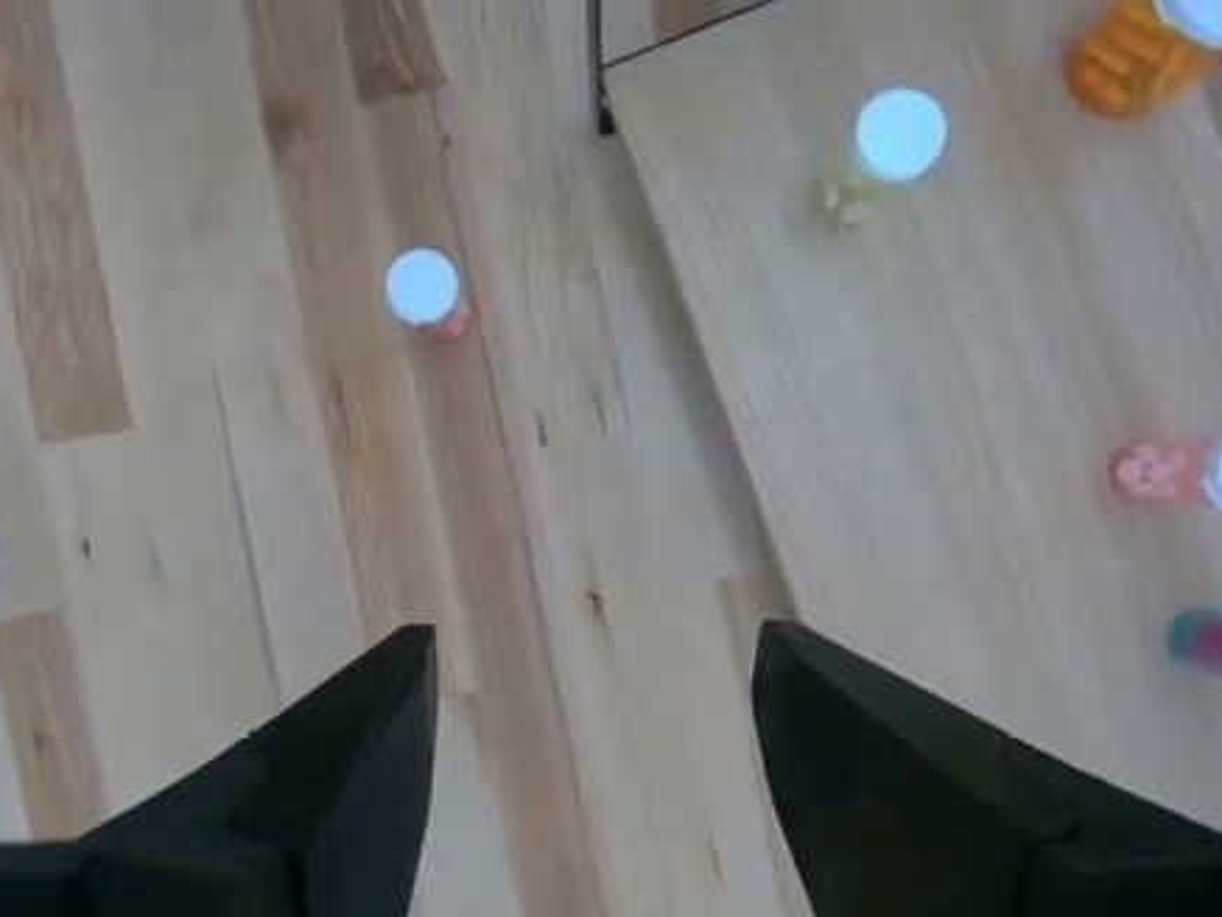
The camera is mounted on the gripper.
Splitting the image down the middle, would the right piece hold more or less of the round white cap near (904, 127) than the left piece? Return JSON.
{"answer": "more"}
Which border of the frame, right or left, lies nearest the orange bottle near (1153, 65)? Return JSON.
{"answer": "right"}
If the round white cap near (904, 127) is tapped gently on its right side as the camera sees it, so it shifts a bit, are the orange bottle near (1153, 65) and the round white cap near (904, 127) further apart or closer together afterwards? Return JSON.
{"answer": "further apart"}
